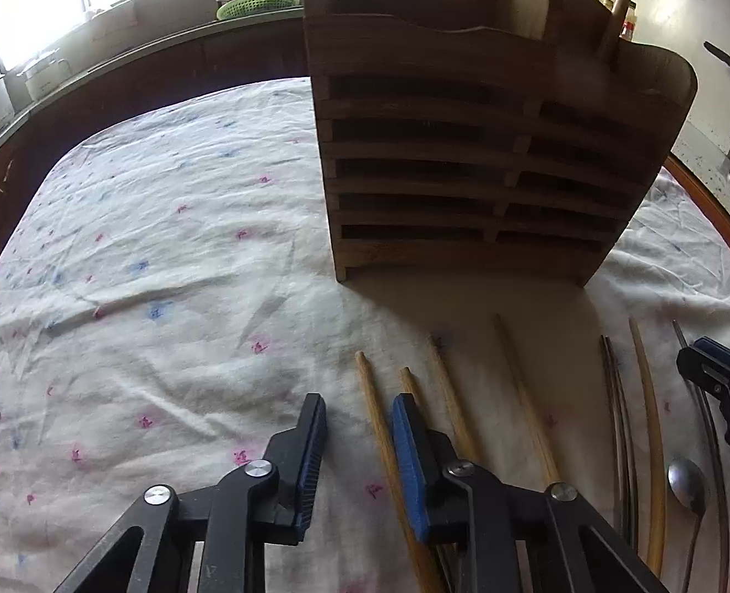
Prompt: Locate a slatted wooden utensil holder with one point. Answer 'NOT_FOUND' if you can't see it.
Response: (464, 162)

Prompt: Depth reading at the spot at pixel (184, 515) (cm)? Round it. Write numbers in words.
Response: six centimetres

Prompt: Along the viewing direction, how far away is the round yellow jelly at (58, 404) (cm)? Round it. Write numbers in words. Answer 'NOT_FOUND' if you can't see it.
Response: NOT_FOUND

